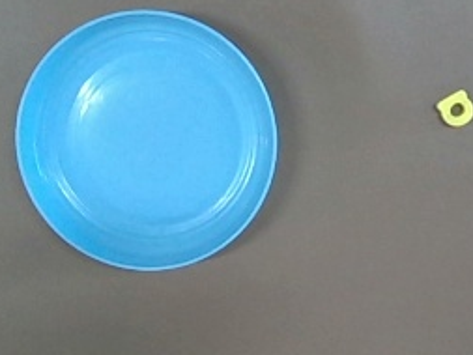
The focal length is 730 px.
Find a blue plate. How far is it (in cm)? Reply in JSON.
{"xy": [146, 131], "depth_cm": 56.5}
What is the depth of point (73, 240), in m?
0.559
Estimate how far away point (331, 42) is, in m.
0.561
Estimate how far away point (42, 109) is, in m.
0.553
